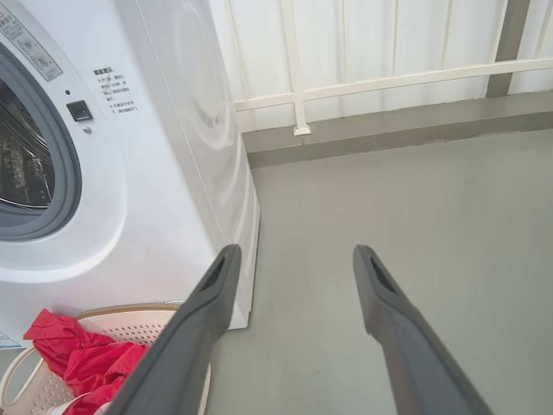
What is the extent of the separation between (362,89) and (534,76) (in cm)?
79.7

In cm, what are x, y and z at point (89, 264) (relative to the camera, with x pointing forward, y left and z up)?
(48.2, 31.7, -9.6)

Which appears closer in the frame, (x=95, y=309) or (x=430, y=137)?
(x=95, y=309)

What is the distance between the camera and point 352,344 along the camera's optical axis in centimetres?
53.5

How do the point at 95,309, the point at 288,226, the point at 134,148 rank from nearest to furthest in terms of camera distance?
the point at 134,148
the point at 95,309
the point at 288,226

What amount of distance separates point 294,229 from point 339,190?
0.257 m

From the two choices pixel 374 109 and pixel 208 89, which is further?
pixel 374 109

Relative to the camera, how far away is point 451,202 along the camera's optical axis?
84.7 centimetres

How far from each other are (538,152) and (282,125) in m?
1.024

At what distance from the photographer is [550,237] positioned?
0.663 metres

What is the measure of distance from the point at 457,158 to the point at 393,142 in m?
0.257

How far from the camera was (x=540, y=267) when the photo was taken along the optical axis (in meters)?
0.598

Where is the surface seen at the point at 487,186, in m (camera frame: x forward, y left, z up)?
(0.884, -0.673, 0.068)

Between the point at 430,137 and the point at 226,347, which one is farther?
the point at 430,137

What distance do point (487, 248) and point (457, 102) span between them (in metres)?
0.960

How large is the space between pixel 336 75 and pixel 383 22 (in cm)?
25.2

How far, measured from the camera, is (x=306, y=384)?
48.7cm

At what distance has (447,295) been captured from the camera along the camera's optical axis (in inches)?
22.95

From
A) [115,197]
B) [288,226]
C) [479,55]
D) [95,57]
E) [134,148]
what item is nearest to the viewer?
[95,57]

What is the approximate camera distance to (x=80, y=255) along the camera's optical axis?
1.598 ft

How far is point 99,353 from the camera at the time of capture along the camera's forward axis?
51.4 cm

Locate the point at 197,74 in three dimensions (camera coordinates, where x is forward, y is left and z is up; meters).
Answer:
(0.501, 0.133, 0.224)

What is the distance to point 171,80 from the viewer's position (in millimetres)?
388
